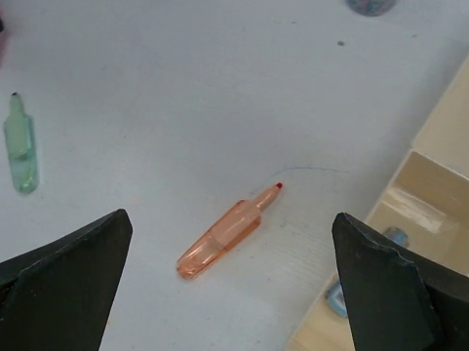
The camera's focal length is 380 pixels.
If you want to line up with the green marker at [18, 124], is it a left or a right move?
left

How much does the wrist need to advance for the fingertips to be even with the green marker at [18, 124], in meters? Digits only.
0.205

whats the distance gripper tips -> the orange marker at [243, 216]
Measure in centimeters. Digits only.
18.2

